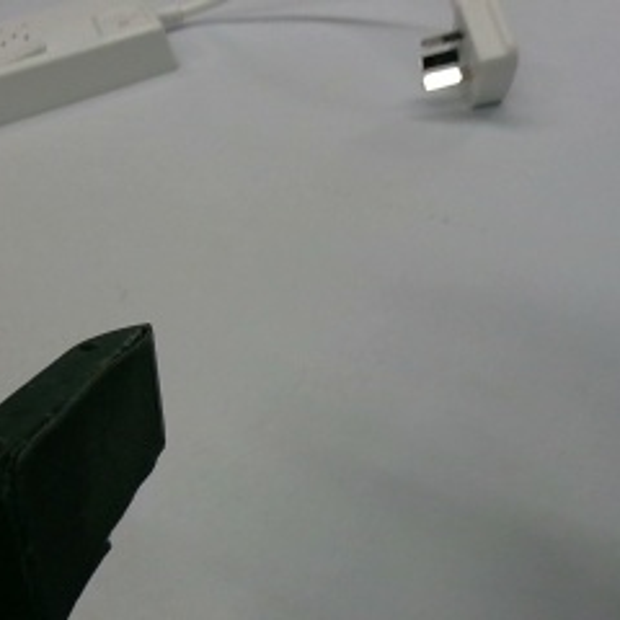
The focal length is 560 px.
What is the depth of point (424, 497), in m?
0.137
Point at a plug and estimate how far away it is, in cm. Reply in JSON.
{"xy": [468, 55], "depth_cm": 23.2}
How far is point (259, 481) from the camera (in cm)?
14.4
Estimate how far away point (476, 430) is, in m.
0.147
